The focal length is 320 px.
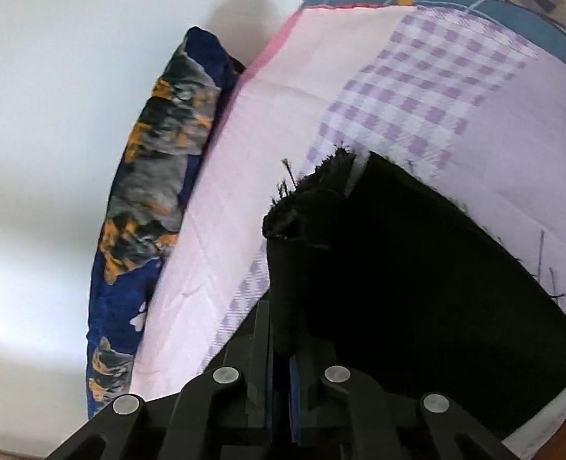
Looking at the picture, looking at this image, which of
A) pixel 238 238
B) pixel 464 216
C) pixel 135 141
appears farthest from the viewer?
pixel 135 141

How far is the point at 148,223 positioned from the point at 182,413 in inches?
19.22

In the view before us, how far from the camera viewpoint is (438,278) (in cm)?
16.6

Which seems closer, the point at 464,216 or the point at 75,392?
the point at 464,216

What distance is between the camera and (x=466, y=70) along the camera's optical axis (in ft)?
0.638

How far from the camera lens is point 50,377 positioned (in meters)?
0.707

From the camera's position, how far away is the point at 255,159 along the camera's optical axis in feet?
1.249

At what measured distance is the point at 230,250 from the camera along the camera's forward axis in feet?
1.241

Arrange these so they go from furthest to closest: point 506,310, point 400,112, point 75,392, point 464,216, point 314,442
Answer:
point 75,392 → point 400,112 → point 464,216 → point 506,310 → point 314,442

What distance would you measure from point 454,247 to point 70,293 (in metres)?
0.779

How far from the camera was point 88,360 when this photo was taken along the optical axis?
62.7cm

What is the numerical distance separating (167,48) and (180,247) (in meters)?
0.365

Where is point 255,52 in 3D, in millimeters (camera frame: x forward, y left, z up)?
(562, 53, 346)

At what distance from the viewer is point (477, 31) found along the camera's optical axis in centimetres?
20.2

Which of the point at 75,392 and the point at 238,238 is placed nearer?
the point at 238,238

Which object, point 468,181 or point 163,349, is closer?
point 468,181

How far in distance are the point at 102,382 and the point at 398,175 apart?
0.749 meters

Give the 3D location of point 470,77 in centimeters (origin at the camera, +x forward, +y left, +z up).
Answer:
(18.8, -13.7, 11.1)

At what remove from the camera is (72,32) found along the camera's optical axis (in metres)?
0.405

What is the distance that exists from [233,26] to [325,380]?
0.631 meters

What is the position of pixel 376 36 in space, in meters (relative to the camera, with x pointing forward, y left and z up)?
(0.279, -0.096, 0.197)

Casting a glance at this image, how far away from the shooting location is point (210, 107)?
47.5 centimetres

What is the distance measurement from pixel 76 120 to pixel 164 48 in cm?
21.2
